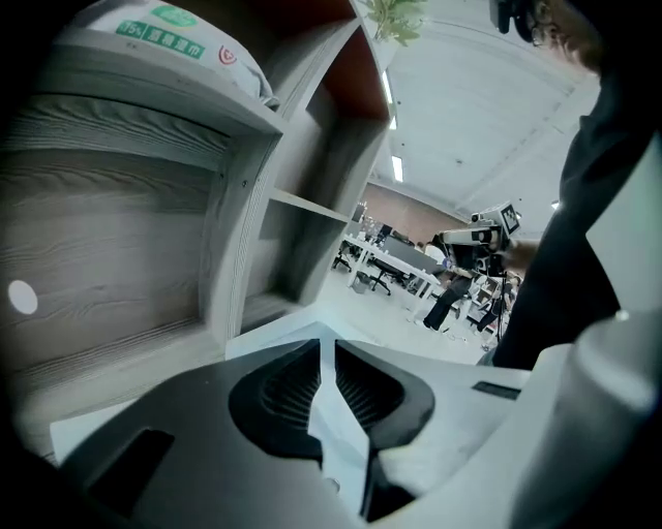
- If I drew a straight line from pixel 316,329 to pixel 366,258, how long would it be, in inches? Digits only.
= 99.4
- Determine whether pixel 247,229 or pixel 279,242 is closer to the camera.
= pixel 247,229
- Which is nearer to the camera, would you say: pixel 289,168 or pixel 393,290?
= pixel 289,168
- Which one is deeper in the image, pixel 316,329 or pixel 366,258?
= pixel 366,258
